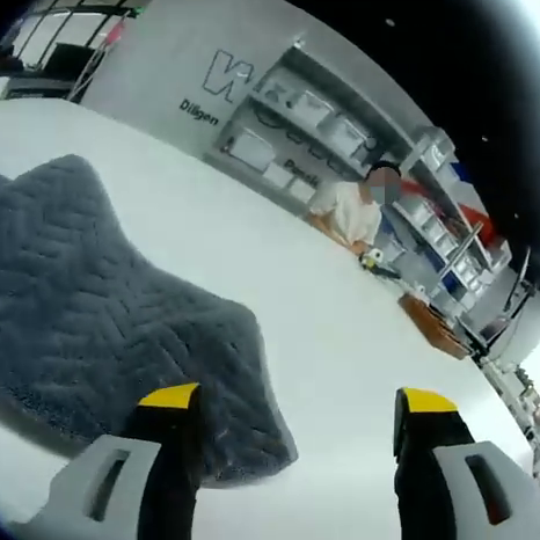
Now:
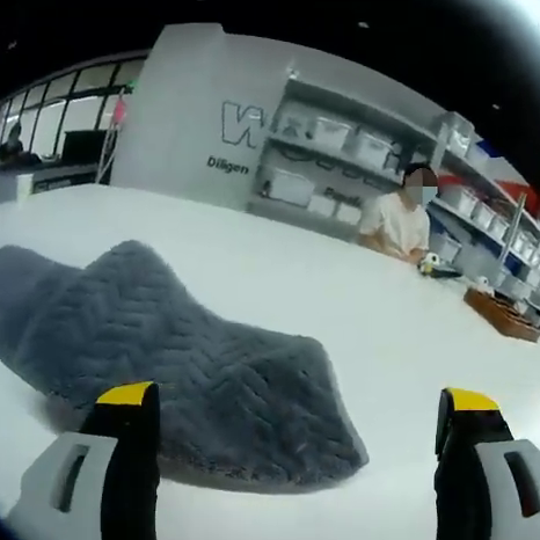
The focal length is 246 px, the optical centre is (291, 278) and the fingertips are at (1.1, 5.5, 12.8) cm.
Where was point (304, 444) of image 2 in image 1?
[224, 431]
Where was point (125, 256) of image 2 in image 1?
[63, 172]
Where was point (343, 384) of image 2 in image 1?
[271, 366]
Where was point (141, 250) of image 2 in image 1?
[81, 169]
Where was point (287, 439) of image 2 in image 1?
[208, 423]
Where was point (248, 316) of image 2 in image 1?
[180, 269]
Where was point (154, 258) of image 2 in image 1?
[92, 181]
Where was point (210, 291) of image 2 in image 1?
[145, 233]
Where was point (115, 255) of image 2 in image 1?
[52, 169]
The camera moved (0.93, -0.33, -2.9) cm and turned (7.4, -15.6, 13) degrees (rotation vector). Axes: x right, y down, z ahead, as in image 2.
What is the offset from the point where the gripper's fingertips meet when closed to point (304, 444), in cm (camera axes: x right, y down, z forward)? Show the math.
In image 1: (224, 431)
Lens distortion: noticeable, but triangulation still works here
With the camera's turn undone = (224, 431) rotated by (-7.4, 15.6, -13) degrees = (331, 480)
Shift in y = 480 - 444 = 36 px
Pixels from centre = 480 - 278 = 202 px
Depth = (focal length · move down - pixels from centre · move ahead) / shift = (246 · (-0.33) - 202 · (-2.9)) / 36 = (-81.18 - (-585.8)) / 36 = 504.62 / 36 = 14.0 cm
Right of the camera ≈ 0.9 cm
Down from the camera ≈ 11.4 cm
Offset = (right, down, depth) - fingertips = (0.9, 11.4, 14.0) - (1.1, 5.5, 12.8) = (-0.2, 5.9, 1.2) cm
Between the fingers? no
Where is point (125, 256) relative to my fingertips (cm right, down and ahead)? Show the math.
In image 1: (63, 172)
Lens distortion: too large to triangulate
Depth by eye ≈ 18.2 cm
Right of the camera ≈ -14.8 cm
Down from the camera ≈ -1.9 cm
Offset = (right, down, depth) - fingertips = (-14.8, -1.9, 18.2) - (1.1, 5.5, 12.8) = (-15.9, -7.4, 5.4) cm
Between the fingers? no
